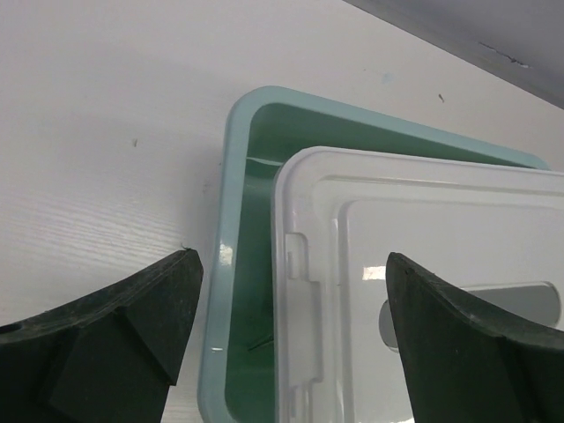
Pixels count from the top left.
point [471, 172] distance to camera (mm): 281
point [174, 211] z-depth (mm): 354
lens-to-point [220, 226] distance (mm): 217
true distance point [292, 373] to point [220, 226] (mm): 91
